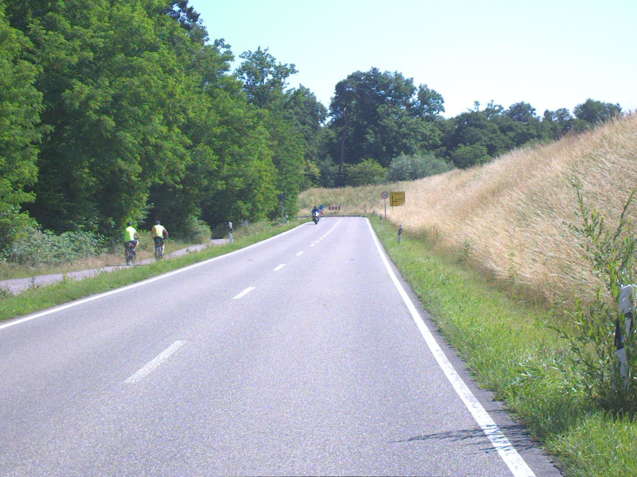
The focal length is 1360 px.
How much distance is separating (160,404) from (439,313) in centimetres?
1009

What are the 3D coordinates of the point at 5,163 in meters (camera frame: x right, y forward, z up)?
(-10.77, 47.02, 2.56)

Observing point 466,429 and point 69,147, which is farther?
point 69,147

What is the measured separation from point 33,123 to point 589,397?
39675mm

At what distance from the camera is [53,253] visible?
1771 inches

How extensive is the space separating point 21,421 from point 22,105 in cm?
3343

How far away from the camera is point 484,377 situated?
41.3ft

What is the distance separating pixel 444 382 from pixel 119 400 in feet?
10.0

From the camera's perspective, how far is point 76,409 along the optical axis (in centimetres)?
1053

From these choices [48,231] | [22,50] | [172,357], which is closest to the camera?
[172,357]

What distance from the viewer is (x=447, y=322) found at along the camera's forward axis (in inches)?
728

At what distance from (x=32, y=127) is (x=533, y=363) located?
112 ft

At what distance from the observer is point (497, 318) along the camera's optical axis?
17606 millimetres

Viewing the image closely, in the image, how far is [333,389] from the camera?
1187 centimetres

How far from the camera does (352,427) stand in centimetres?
976

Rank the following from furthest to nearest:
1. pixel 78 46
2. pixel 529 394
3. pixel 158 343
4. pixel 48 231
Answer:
pixel 78 46
pixel 48 231
pixel 158 343
pixel 529 394

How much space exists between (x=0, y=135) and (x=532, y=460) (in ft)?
121

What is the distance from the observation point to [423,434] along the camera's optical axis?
961cm

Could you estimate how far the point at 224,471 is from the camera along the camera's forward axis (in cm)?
806

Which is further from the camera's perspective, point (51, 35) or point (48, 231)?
point (51, 35)

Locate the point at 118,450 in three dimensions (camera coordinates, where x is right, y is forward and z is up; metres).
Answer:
(-1.29, 8.82, -1.36)

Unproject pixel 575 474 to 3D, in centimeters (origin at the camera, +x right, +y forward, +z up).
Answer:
(151, 802, -138)

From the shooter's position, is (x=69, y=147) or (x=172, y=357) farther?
(x=69, y=147)
